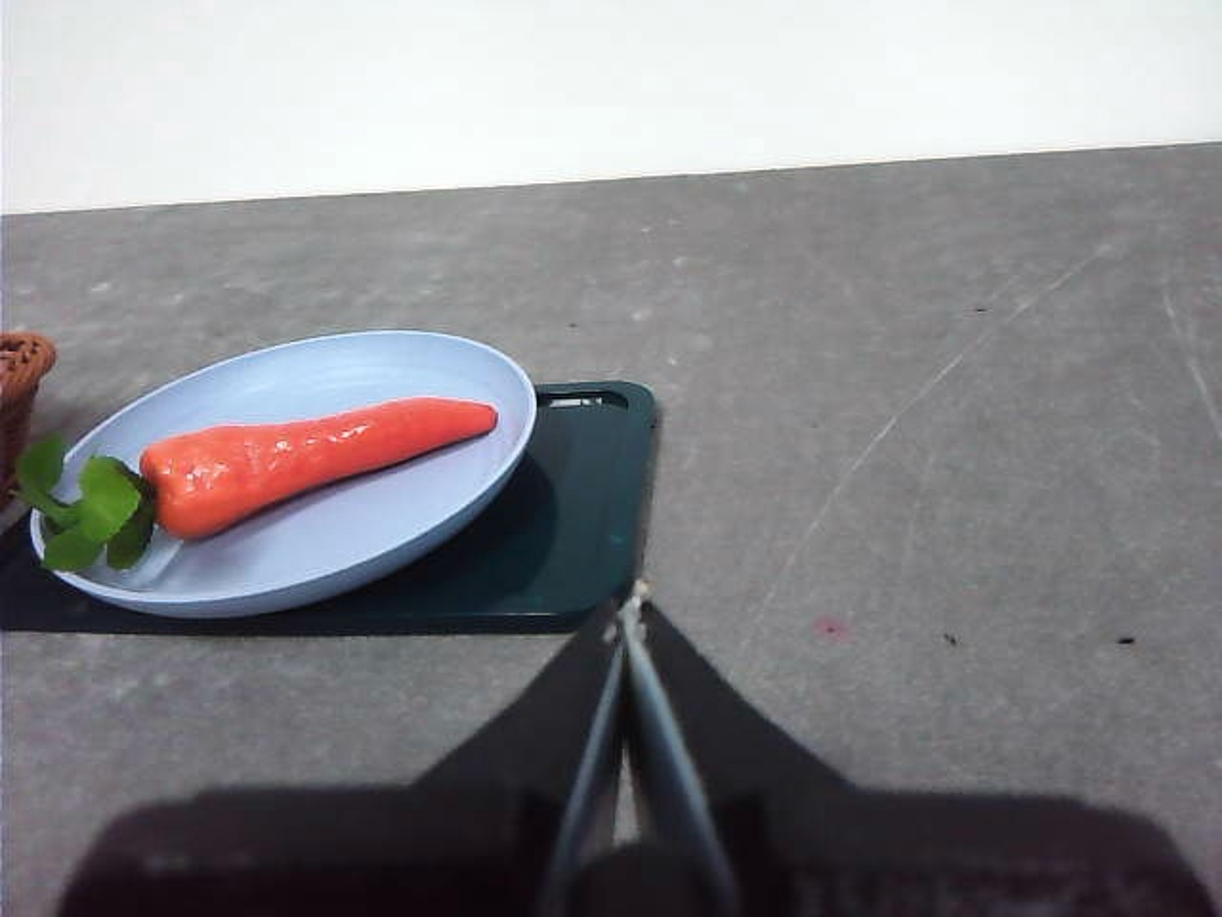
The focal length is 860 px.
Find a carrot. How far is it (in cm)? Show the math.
Location: (214, 476)
Endpoints: (155, 497), (449, 399)
Span in pixels = sqrt((449 - 155)^2 + (497 - 399)^2) = 310 px
Real span ≈ 12.0 cm
Distance = focal length * real span / span in pixels = 860 * 12.0 / 310 = 33.3 cm
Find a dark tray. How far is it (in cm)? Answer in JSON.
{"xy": [554, 545], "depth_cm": 32.5}
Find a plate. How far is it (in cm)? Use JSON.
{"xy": [340, 535], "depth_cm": 33.7}
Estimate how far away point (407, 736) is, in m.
0.263
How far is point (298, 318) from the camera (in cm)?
54.3
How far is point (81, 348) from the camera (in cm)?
53.2
